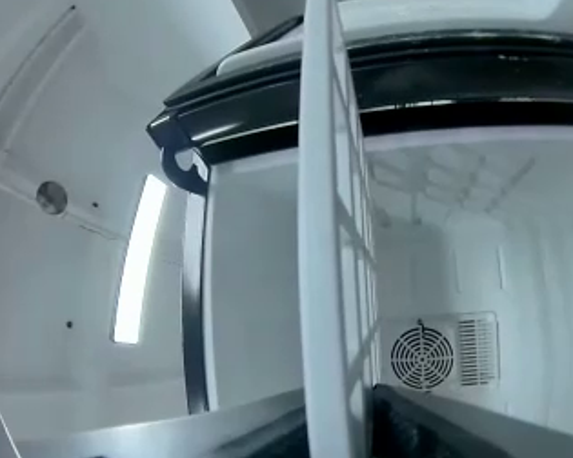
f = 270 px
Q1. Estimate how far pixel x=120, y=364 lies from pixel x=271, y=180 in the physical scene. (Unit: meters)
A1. 3.052 m

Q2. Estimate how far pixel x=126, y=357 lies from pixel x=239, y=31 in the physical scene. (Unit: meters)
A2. 3.176 m

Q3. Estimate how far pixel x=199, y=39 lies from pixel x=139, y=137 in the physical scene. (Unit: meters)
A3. 1.220 m

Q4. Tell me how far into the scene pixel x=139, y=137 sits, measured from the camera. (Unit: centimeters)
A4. 294.1 cm

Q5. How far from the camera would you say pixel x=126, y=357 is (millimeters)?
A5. 2509 mm

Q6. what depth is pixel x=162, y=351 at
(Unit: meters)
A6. 2.921 m

